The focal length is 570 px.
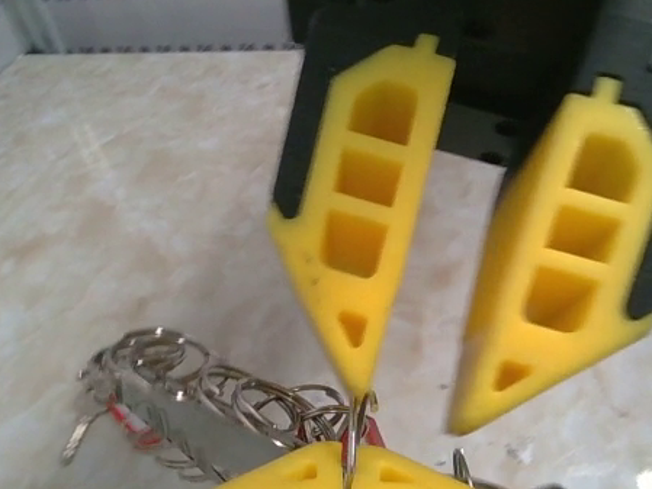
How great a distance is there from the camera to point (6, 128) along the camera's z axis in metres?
0.62

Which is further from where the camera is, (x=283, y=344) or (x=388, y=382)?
(x=283, y=344)

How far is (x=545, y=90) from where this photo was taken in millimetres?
125

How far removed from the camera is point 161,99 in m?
0.62

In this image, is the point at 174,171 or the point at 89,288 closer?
the point at 89,288

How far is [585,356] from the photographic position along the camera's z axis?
0.310 ft

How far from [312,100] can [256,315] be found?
297 mm

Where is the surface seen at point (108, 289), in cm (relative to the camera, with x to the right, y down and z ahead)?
(-16.0, 3.3, 42.2)

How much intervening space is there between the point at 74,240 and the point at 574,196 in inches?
17.59

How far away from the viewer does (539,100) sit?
0.415 feet

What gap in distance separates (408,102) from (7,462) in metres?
0.34

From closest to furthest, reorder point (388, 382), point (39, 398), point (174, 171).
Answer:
point (388, 382), point (39, 398), point (174, 171)

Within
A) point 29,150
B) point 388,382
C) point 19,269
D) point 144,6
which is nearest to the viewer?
point 388,382

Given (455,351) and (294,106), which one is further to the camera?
(455,351)

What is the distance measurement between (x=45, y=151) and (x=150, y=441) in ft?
1.21

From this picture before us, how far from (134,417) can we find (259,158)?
0.855 feet

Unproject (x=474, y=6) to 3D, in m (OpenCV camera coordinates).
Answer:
(0.029, -0.046, 0.112)

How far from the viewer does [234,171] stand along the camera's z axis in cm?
50.8

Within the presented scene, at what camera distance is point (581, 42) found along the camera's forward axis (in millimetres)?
105

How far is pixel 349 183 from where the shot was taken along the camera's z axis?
0.11 metres

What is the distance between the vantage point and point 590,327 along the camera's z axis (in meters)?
0.09

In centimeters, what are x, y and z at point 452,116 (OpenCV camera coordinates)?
(3.2, -3.2, 14.4)

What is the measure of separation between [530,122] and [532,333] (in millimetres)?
57
